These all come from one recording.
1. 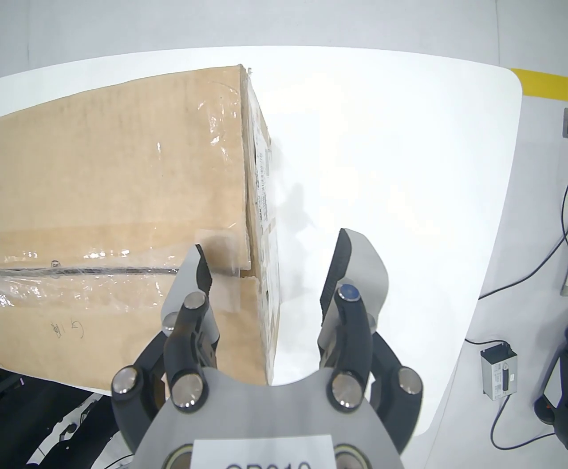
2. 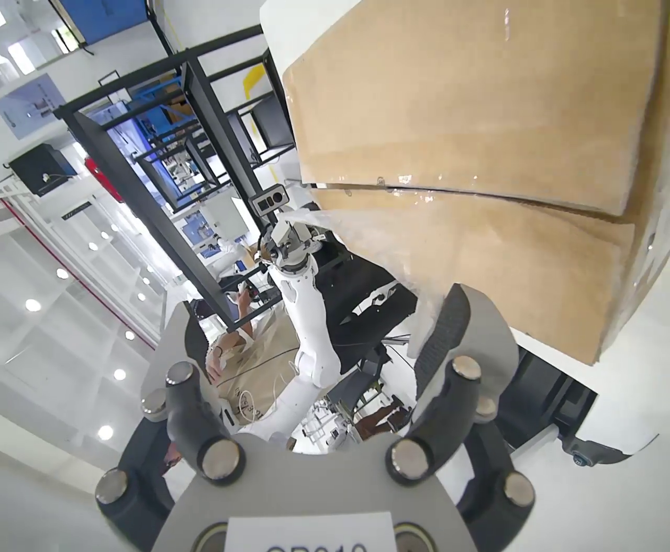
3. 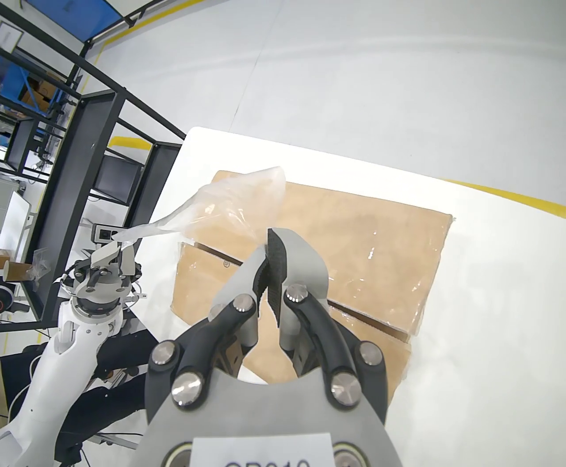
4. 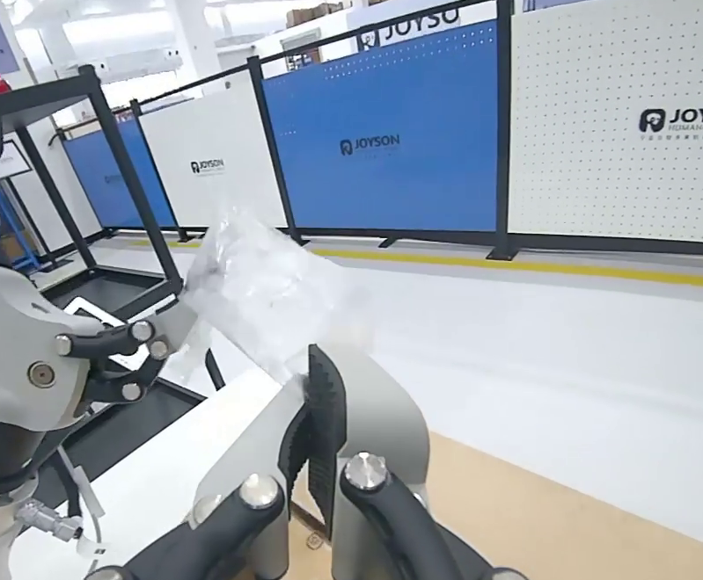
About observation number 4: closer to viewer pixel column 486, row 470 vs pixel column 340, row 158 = Pixel column 486, row 470
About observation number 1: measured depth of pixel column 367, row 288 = 3.5 inches
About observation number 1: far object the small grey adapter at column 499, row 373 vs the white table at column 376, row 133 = The small grey adapter
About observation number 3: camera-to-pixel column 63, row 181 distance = 27.3 inches
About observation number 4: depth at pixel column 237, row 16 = 211.1 inches
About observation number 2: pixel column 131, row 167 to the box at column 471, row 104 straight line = 45.3 inches
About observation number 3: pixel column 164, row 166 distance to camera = 41.5 inches
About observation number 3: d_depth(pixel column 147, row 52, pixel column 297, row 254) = 80.2 inches
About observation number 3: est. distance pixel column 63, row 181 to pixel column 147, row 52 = 94.0 inches
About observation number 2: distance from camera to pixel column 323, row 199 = 14.2 inches
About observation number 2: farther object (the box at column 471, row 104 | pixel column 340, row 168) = Pixel column 340, row 168
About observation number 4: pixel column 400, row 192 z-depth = 97.7 inches
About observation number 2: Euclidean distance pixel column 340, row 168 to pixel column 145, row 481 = 10.5 inches
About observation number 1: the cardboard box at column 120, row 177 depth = 5.4 inches
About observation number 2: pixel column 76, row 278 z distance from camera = 174.7 inches
